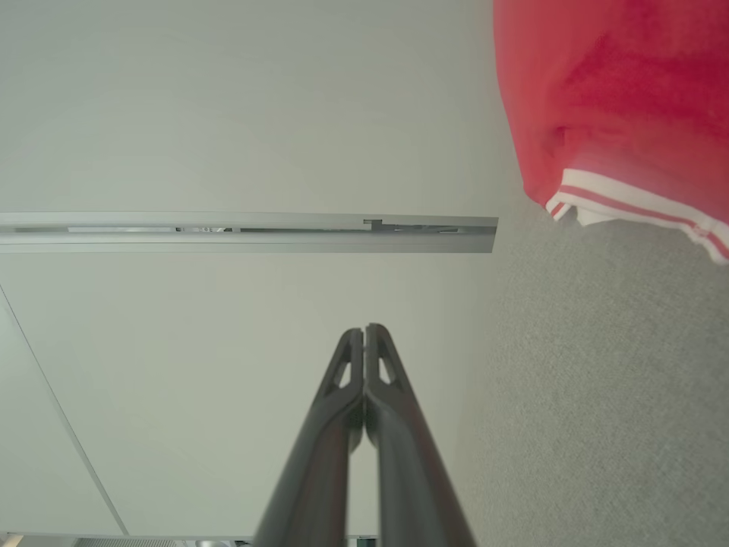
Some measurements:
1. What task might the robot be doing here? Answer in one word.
Unclear
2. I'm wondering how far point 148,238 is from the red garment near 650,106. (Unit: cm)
71.2 cm
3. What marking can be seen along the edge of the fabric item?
The fabric has a white band at its edge with red stripes running along it.
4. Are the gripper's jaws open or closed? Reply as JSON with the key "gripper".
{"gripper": "closed"}
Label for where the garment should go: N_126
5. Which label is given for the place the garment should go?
The garment should go to the place labelled N_126.
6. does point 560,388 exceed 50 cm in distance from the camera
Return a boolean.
false
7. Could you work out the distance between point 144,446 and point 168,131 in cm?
76.3 cm
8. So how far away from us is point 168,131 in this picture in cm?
58.5 cm
